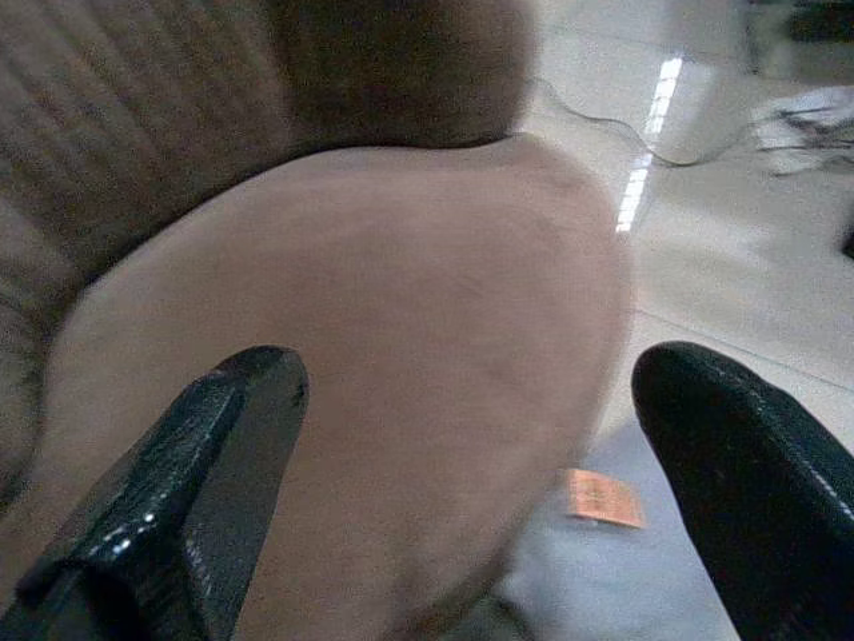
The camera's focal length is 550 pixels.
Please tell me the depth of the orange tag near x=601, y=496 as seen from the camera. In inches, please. 16.1 inches
